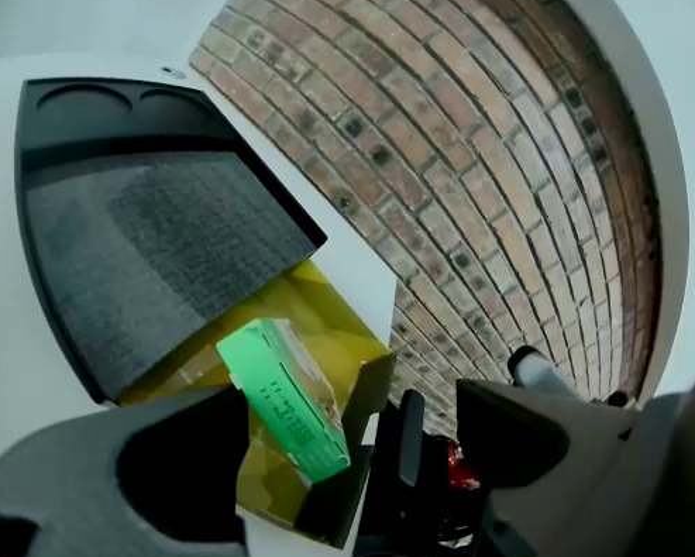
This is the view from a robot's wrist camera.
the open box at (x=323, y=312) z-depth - 242 mm
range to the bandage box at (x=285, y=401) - 87 mm
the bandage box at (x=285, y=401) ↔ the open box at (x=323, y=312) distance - 156 mm
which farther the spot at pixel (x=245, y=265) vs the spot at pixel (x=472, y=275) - the spot at pixel (x=472, y=275)
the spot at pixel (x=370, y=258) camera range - 457 mm
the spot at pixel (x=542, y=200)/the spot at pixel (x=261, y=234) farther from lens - the spot at pixel (x=542, y=200)
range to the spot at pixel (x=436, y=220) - 423 mm
